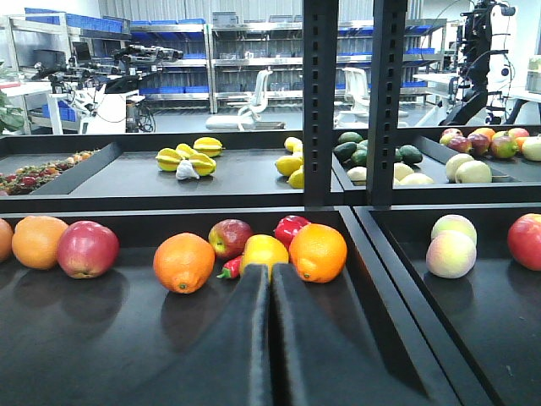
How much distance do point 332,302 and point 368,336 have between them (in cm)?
8.7

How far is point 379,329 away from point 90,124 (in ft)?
10.183

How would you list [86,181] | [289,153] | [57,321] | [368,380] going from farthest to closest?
[289,153] → [86,181] → [57,321] → [368,380]

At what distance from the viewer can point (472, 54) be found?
2.279 metres

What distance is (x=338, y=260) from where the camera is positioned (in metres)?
0.647

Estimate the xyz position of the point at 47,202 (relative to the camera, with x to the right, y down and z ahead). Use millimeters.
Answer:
(-478, 32, 893)

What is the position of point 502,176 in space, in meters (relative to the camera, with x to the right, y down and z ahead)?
(0.572, -0.028, 1.070)

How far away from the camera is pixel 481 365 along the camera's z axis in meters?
0.443

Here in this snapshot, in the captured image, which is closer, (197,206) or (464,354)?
(464,354)

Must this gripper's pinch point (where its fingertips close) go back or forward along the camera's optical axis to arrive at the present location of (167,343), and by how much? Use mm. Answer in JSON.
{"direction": "forward", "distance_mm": 422}

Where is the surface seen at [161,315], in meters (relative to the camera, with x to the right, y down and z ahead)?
(-0.161, 0.183, 0.605)

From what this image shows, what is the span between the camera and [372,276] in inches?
22.23

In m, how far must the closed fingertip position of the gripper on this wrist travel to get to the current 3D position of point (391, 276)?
0.480

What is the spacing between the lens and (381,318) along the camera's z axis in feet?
1.687

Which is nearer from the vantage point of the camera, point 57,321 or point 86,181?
point 57,321

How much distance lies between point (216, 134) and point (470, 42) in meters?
1.587

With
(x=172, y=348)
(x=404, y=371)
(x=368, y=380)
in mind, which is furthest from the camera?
(x=172, y=348)

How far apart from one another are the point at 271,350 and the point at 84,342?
0.529 m

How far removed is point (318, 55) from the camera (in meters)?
0.734

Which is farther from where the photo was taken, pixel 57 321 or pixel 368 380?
pixel 57 321

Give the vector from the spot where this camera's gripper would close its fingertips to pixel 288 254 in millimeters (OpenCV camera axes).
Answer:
(23, 78, 562)

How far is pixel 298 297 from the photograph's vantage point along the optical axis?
0.097m

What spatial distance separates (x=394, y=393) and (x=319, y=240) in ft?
1.931

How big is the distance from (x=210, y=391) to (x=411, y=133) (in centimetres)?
153.7

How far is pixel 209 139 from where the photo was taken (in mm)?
1443

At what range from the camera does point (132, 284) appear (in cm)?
68.7

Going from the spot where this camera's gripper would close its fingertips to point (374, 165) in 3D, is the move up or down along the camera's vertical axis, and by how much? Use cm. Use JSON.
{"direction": "up", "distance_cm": 7.2}
